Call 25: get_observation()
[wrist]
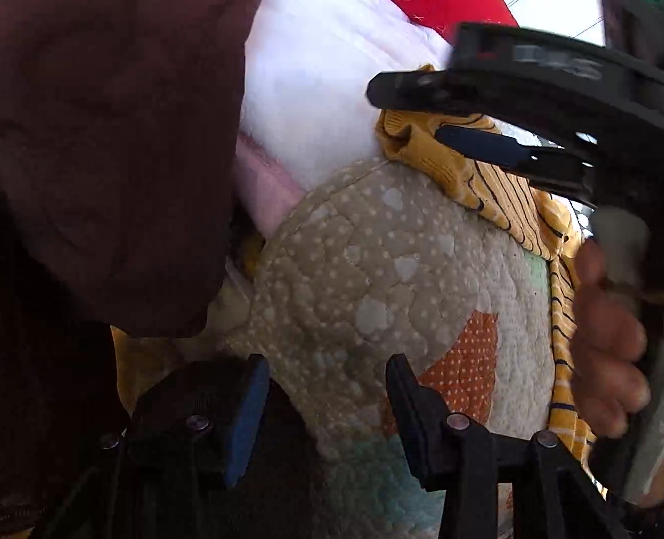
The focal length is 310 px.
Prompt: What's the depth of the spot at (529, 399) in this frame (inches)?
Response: 7.1

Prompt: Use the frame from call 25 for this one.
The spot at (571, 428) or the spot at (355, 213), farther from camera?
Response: spot at (571, 428)

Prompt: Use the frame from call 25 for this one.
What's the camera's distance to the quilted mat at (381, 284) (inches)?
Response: 5.2

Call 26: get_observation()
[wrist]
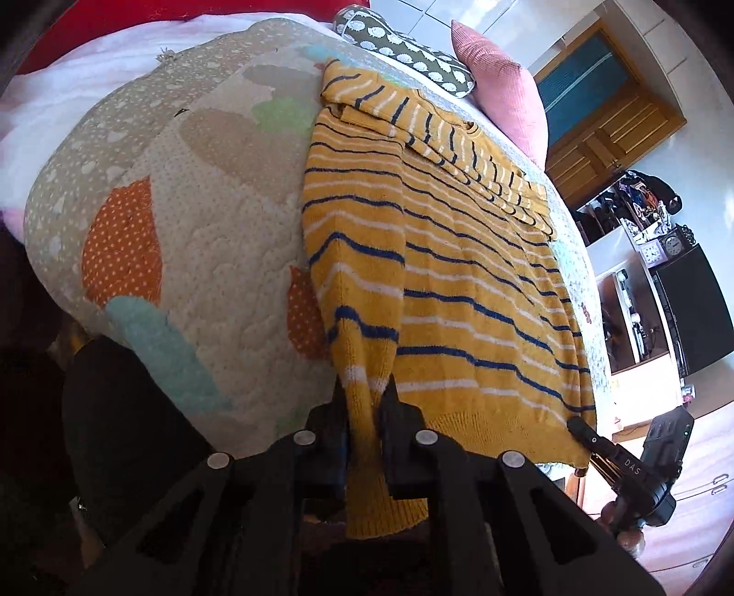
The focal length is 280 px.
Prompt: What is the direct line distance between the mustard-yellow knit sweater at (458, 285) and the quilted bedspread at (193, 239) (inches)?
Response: 6.9

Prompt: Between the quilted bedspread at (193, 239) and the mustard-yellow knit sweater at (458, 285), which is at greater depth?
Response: mustard-yellow knit sweater

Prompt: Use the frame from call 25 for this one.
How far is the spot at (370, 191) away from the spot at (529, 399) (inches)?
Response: 7.3

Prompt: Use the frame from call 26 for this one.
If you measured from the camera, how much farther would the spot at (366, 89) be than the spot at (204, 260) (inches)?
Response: 5.4

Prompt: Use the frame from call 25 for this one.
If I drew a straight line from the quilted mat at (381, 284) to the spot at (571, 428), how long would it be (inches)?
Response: 8.6

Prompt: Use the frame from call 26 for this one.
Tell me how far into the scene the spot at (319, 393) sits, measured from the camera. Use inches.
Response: 6.0

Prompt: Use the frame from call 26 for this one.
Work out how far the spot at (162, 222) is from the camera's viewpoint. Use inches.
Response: 4.9

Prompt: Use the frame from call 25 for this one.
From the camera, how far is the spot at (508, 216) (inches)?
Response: 8.2

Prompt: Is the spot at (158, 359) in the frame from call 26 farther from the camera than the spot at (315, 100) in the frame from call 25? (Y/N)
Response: N

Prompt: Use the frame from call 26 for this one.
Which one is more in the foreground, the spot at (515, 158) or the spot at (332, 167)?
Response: spot at (332, 167)

